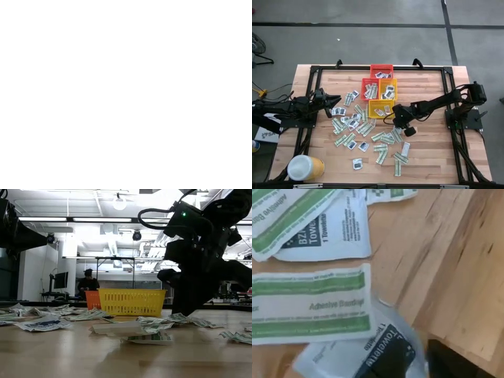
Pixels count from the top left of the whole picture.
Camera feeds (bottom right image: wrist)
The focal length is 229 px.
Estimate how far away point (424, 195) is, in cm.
12.8
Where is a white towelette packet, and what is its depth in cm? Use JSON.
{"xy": [347, 360], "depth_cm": 10.9}
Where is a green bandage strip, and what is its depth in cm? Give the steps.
Location: (284, 304)
Endpoints: (280, 273), (286, 343)
Size in the image = √((286 - 280)² + (343 - 273)²) = 70 px
Actual size ≈ 3.4 cm
Depth = focal length · actual size / size in the image = 229 · 3.4 / 70 = 11.1 cm
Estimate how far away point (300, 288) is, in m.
0.11
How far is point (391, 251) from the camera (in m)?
0.12
